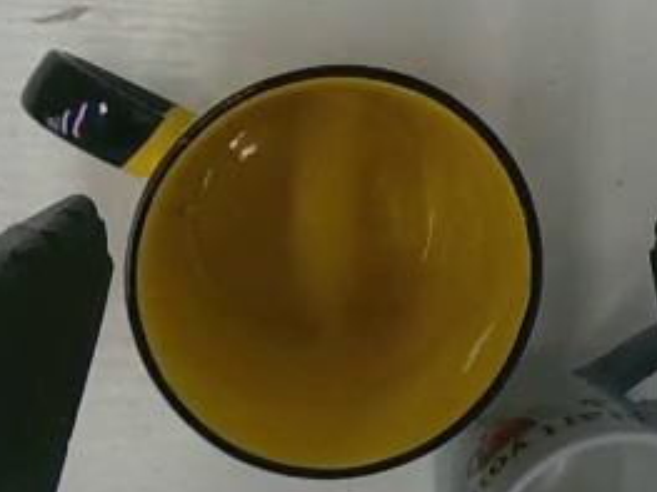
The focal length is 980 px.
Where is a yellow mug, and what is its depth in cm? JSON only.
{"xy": [333, 253], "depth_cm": 28.7}
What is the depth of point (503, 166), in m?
0.208
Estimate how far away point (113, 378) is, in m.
0.282
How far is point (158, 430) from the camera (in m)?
0.285
